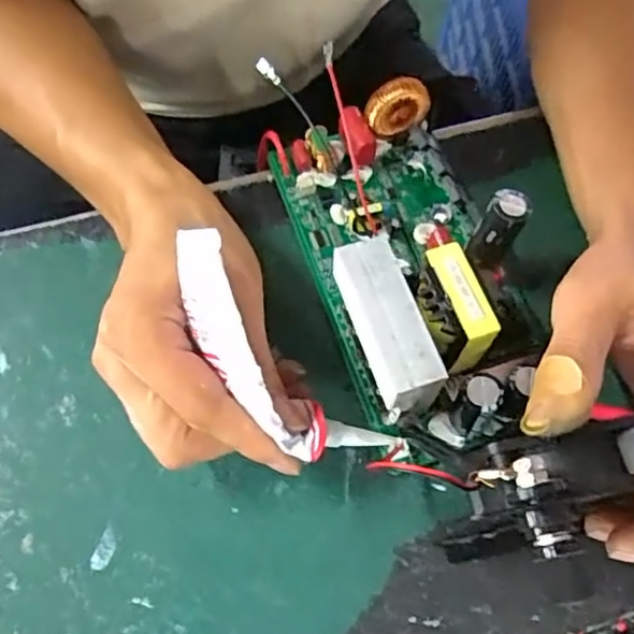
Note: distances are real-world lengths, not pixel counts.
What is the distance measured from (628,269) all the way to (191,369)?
172 millimetres

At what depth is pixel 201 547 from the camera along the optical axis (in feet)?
0.89

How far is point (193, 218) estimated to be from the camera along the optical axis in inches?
10.53

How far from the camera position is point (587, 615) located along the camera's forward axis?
0.879ft

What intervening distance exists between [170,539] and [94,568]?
0.03 meters

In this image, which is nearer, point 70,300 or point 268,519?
point 268,519

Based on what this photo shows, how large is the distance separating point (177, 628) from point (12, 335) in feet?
0.52

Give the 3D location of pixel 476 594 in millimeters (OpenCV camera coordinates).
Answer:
(67, 116, 266)

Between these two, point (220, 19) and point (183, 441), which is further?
point (220, 19)

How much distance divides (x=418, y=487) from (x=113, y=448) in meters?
0.14

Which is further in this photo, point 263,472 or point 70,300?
point 70,300

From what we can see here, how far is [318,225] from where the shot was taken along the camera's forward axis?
0.34 m

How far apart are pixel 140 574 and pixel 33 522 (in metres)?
0.05

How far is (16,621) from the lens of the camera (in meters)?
0.26

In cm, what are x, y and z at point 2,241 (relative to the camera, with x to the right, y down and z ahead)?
(-16.5, -4.0, 33.3)

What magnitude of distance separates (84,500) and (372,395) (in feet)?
0.45

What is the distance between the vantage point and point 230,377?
0.24 metres

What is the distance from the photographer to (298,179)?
0.34 metres

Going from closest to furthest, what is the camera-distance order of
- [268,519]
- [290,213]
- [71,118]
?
[268,519]
[71,118]
[290,213]

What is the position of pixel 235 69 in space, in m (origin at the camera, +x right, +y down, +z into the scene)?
(-0.058, -0.177, 0.452)

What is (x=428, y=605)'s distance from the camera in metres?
0.27

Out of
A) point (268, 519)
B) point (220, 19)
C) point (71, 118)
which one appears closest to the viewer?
point (268, 519)

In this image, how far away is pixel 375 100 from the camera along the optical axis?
1.101 feet
